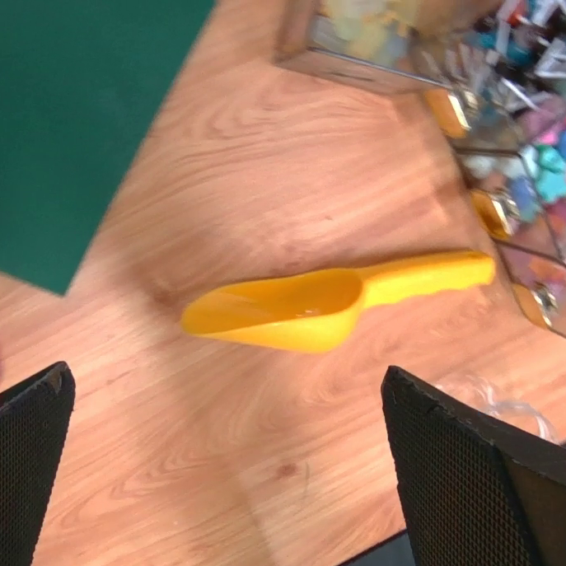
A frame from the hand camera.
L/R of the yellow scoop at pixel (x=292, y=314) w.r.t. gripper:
Right.
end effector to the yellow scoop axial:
115 mm.
